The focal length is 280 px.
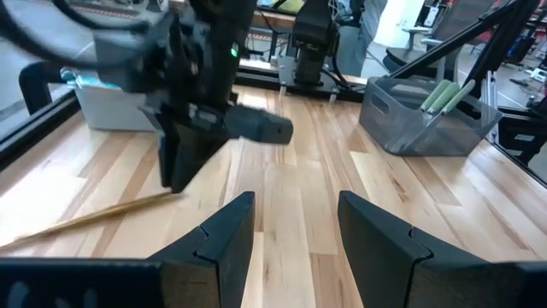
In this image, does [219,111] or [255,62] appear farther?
[255,62]

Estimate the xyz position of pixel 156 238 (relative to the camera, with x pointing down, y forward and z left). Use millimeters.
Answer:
(75, 253, 109)

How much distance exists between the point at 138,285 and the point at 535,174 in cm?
63.2

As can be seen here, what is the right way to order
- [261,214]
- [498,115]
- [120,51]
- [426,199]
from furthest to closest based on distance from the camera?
[498,115], [426,199], [261,214], [120,51]

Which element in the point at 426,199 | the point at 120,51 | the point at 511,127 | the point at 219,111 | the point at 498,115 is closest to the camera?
the point at 120,51

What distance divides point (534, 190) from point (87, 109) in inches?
25.78

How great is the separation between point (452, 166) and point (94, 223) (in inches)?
19.52

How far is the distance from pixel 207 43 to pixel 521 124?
75.0 cm

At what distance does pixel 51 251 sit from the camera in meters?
0.226

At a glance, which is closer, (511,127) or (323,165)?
(323,165)

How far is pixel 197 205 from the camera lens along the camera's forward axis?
29.3 centimetres

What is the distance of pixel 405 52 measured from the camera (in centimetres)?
250.3

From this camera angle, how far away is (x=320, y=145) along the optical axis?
43.3cm

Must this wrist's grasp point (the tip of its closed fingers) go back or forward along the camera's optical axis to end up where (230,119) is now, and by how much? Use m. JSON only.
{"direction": "forward", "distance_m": 0.089}

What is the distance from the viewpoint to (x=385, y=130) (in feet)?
1.479

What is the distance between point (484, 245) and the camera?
0.309 meters

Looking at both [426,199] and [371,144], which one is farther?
[371,144]

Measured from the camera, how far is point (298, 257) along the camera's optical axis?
0.260m

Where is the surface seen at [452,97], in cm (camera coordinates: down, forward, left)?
(-10.8, 50.7, -32.8)

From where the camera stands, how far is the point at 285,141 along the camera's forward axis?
8.94 inches

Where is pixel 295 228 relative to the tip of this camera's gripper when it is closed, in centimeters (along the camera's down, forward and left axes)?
(5.6, 18.0, -1.1)

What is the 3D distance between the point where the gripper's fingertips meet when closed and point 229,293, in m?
0.050

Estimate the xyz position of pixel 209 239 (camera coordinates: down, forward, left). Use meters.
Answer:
(0.020, 0.066, 0.016)

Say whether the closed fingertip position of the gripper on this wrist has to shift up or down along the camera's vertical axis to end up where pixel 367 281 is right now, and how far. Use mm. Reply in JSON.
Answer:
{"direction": "down", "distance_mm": 18}

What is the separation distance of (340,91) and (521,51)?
6.205m

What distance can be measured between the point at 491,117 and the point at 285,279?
442 mm

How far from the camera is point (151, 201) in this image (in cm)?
28.7
